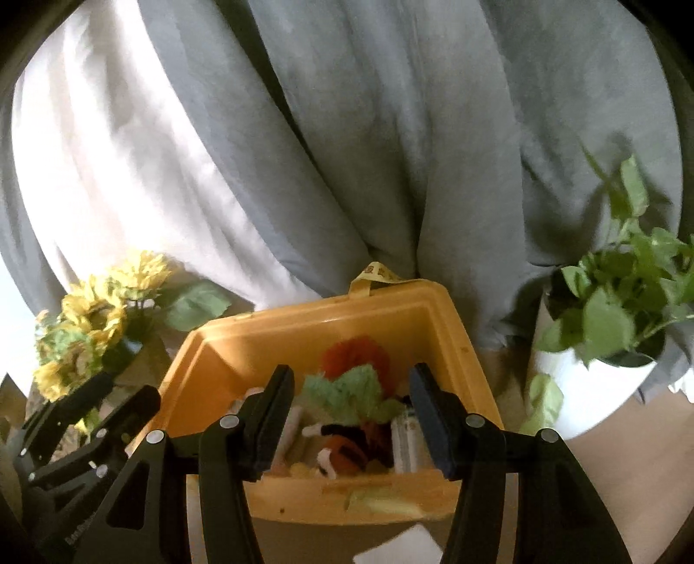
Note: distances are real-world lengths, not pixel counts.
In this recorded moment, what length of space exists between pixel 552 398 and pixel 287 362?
267mm

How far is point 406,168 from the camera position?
240 mm

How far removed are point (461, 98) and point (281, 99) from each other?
0.488ft

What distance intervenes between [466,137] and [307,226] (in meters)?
0.17

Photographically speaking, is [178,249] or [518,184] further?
[178,249]

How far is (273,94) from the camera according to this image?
0.578 ft

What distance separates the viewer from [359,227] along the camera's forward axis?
265 millimetres

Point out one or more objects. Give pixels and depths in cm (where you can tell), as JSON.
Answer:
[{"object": "red-and-green fuzzy plush toy", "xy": [353, 373], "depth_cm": 20.5}, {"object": "orange plastic bin", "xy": [304, 326], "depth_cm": 26.8}, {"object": "potted green plant", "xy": [607, 313]}]

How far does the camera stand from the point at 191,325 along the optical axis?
0.897 feet

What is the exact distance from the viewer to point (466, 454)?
6.5 centimetres

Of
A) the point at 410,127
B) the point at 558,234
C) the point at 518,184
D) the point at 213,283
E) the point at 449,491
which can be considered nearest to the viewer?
the point at 449,491

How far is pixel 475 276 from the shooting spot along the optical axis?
24.6cm

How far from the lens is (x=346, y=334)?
0.893 feet

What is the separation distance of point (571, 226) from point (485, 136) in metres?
0.18

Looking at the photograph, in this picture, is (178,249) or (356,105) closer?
(356,105)

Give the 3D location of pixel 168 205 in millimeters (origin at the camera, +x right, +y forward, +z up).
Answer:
(-211, 242, 108)

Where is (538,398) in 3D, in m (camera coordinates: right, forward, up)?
(0.138, 0.153, -0.074)

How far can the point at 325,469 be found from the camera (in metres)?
0.21
